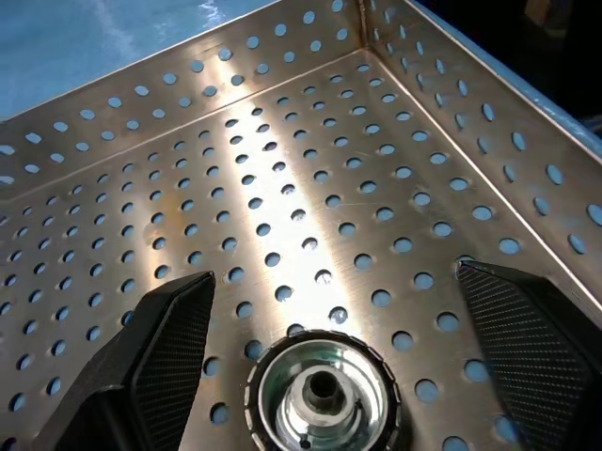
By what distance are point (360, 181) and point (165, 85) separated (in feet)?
0.379

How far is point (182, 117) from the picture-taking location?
0.204 metres

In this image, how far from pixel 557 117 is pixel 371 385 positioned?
9.0 centimetres

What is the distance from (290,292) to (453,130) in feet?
0.306

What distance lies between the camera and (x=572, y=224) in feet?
0.359

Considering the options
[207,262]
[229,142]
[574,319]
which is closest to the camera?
[574,319]

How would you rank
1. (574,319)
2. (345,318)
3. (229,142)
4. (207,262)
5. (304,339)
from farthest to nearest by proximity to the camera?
(229,142)
(207,262)
(345,318)
(304,339)
(574,319)

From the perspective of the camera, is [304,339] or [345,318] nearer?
[304,339]

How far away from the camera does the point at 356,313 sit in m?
0.124

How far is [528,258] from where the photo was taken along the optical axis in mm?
121

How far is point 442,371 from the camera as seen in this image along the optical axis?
0.108 m

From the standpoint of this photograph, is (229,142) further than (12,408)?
Yes

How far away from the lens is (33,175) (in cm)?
20.2

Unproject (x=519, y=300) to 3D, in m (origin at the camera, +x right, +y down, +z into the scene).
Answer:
(0.046, 0.015, 0.078)

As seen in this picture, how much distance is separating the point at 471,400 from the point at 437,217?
0.063m

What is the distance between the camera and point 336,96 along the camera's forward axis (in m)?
0.187

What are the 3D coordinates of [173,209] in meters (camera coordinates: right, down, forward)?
(-0.059, -0.009, 0.170)

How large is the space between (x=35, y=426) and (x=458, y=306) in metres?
0.148

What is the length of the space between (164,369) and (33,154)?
0.184 meters

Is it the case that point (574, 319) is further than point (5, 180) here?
No

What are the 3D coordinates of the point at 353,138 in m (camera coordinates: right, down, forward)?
(0.023, -0.041, 0.168)

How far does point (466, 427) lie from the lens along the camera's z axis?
9.9 cm

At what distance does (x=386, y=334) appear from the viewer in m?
0.117
